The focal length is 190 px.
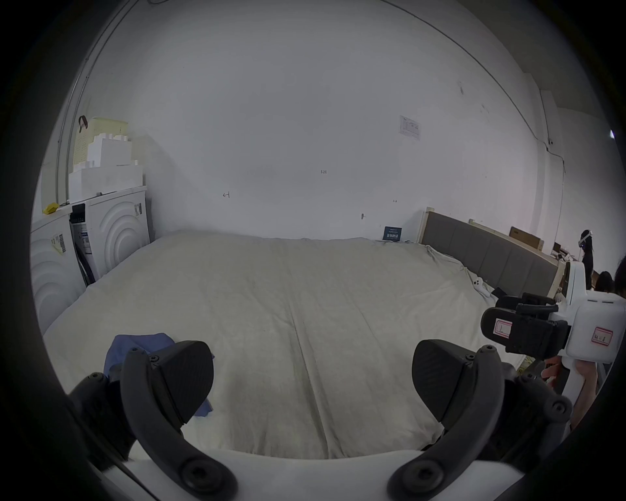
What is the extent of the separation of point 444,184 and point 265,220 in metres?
1.63

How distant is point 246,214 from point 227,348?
3.237ft

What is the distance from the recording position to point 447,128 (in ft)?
3.89

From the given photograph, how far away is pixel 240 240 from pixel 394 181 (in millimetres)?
1206

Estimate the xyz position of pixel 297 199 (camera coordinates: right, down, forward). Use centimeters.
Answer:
(-10.8, -35.3, 123.0)

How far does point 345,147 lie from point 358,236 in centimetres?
68.1

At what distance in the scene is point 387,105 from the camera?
106.2 cm

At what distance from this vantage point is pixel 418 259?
1.05 metres

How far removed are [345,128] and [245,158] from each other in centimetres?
71.2

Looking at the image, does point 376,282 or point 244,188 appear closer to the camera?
point 376,282

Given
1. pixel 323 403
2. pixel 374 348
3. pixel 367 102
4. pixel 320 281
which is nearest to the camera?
pixel 323 403

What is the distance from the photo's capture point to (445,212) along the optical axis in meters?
1.50

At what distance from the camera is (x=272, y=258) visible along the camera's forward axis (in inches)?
34.26

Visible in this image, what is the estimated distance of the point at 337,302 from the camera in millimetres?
607

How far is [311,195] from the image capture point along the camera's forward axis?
1236 mm

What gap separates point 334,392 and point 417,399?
0.20 metres

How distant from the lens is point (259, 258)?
0.85 metres

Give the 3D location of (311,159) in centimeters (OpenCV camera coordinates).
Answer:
(-1.0, -61.4, 114.7)

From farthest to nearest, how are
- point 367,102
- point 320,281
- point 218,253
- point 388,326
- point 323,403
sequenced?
point 367,102 > point 218,253 > point 320,281 > point 388,326 > point 323,403

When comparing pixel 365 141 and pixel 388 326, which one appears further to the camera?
pixel 365 141

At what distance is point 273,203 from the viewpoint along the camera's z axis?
3.963ft

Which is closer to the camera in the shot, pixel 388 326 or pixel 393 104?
pixel 388 326

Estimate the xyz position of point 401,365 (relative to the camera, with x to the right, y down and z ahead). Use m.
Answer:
(0.223, 0.290, 0.376)
